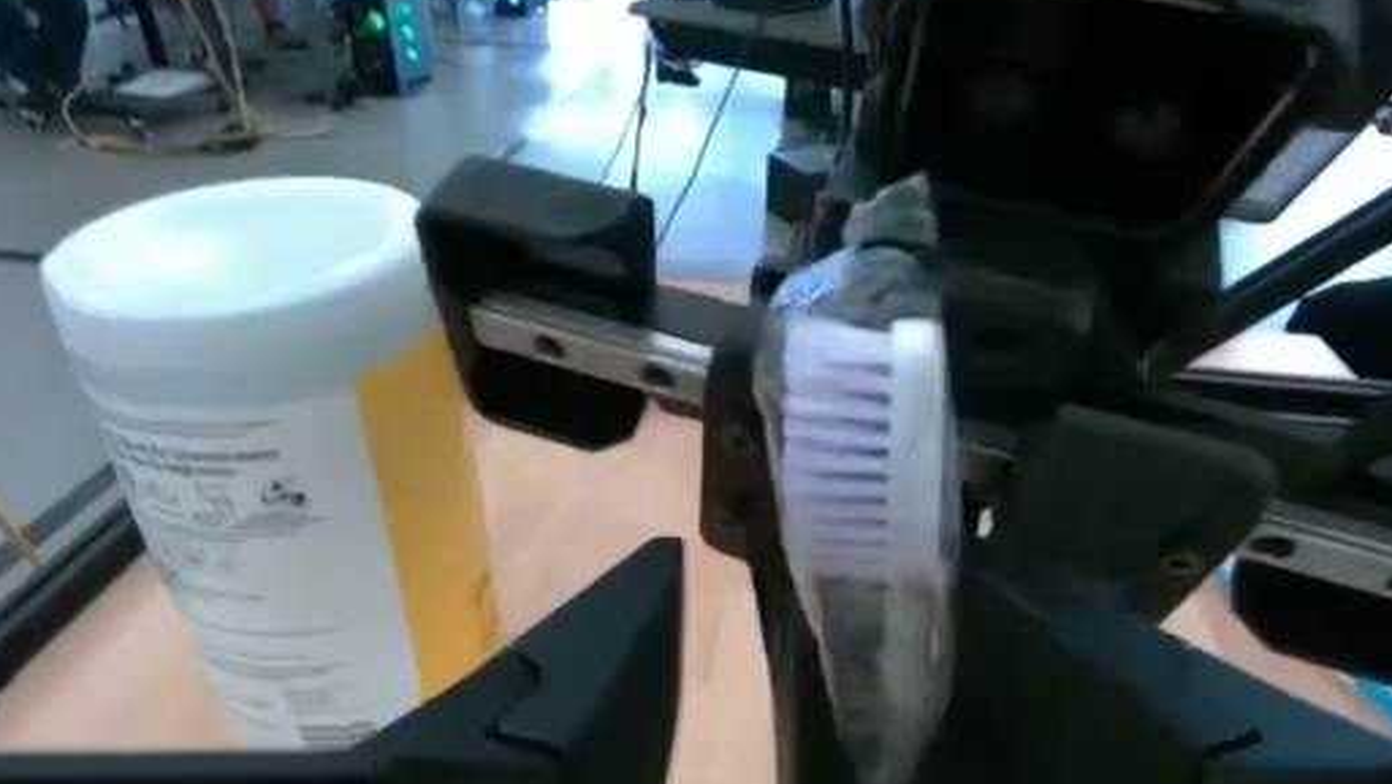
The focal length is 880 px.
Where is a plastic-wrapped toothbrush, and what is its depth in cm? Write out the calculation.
Pixel: (866, 457)
Edges: (805, 603), (951, 595)
Span in the image = sqrt((951 - 805)^2 + (603 - 595)^2) = 146 px
True span ≈ 1.6 cm
Distance = focal length * true span / span in the image = 880 * 1.6 / 146 = 9.6 cm
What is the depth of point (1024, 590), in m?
0.087
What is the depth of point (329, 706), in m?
0.293
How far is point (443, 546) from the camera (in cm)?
28.9
